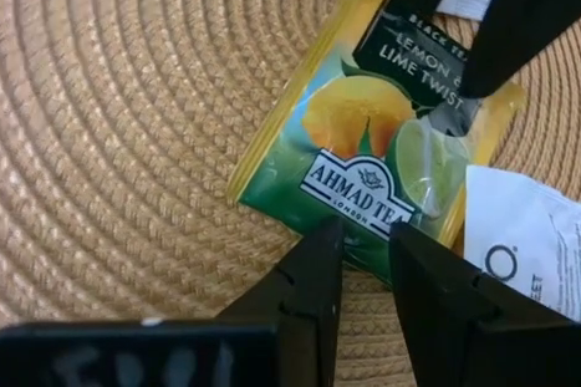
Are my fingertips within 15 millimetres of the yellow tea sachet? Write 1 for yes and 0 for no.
0

